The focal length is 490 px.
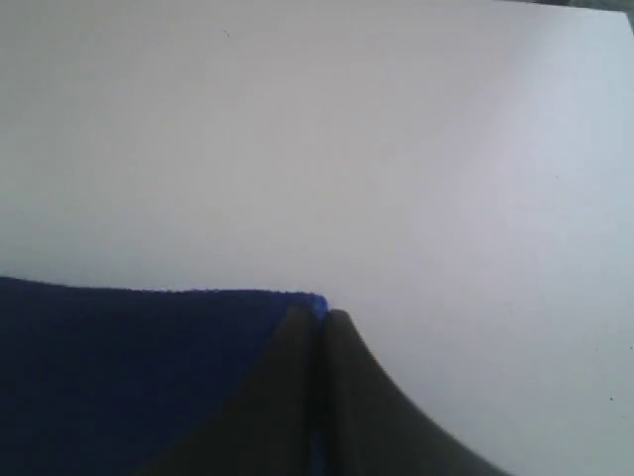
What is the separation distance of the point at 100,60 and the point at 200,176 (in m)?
0.148

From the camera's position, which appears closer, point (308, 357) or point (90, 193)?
point (308, 357)

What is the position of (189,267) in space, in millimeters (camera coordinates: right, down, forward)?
(-84, 32, 324)

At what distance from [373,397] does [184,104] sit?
14.07 inches

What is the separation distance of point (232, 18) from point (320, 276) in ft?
0.874

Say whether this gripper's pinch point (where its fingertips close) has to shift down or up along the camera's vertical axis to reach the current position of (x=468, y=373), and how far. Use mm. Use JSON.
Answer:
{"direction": "down", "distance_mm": 63}

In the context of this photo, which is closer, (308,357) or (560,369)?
(308,357)

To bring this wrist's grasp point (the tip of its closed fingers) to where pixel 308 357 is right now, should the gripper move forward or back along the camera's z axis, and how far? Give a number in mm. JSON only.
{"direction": "back", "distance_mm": 26}

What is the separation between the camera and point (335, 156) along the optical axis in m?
0.379

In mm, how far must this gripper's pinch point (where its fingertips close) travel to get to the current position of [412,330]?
204

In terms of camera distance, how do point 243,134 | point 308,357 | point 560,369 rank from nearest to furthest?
point 308,357
point 560,369
point 243,134

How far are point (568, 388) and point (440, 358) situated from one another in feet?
0.256

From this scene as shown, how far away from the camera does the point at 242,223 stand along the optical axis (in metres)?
0.344

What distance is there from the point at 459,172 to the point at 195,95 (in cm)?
22.0

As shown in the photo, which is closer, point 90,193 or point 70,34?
point 90,193

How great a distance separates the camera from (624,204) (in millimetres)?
370

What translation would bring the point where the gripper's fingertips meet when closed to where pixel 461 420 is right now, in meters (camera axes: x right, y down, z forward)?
(0.085, 0.085, 0.165)

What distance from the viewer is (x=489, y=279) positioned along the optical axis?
333 mm

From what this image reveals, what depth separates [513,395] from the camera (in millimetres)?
295

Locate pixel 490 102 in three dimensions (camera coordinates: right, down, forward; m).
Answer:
(0.148, -0.098, 0.417)

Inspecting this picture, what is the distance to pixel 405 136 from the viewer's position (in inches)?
15.43

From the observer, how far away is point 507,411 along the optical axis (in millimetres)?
290

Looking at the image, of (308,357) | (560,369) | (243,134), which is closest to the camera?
(308,357)

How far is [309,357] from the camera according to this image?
0.095 m

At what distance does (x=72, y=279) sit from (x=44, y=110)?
150mm

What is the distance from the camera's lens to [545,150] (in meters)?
0.393

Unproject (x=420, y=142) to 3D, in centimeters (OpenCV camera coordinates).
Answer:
(8.4, -6.1, 39.0)
